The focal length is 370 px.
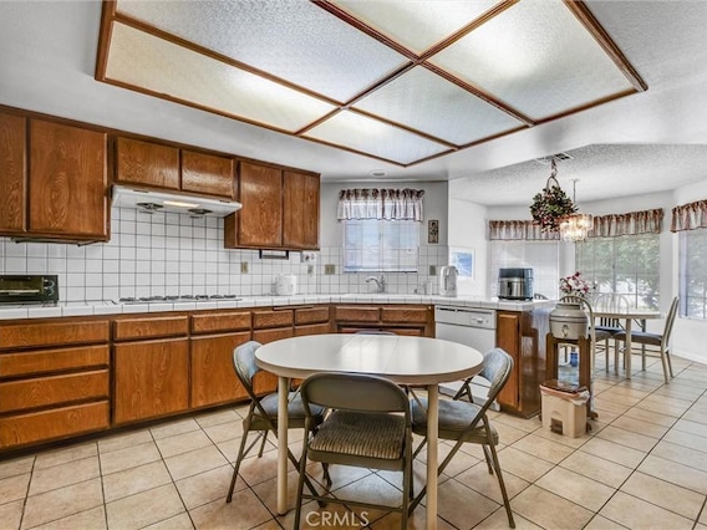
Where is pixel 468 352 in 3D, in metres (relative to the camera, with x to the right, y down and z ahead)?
(0.59, 0.45, 1.92)

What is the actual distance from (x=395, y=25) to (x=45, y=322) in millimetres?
2556

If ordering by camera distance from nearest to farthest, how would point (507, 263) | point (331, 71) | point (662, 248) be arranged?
point (331, 71)
point (662, 248)
point (507, 263)

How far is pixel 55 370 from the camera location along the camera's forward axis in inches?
89.9

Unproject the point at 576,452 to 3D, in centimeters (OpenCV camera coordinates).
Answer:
(141, 118, 236)

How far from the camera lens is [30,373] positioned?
7.24ft

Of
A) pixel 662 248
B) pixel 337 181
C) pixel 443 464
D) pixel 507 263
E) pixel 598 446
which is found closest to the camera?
pixel 443 464

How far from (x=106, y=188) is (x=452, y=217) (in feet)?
15.5

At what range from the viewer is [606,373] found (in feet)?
13.8

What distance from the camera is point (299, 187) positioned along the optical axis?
148 inches

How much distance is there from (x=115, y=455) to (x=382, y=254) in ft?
9.92

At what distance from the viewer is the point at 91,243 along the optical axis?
9.25ft

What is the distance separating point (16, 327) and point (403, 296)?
286cm

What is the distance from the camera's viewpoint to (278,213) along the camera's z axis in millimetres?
3597

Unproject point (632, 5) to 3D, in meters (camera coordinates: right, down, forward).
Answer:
(1.08, -1.01, 1.45)

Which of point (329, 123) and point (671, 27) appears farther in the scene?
point (329, 123)

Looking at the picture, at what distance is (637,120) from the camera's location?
2.51m

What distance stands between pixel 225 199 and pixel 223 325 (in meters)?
1.08

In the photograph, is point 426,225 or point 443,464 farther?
point 426,225

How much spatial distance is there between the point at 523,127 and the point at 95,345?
3.24 m

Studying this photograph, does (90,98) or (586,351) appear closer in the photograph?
(90,98)

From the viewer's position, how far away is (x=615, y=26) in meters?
1.57

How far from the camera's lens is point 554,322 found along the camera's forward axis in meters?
2.85
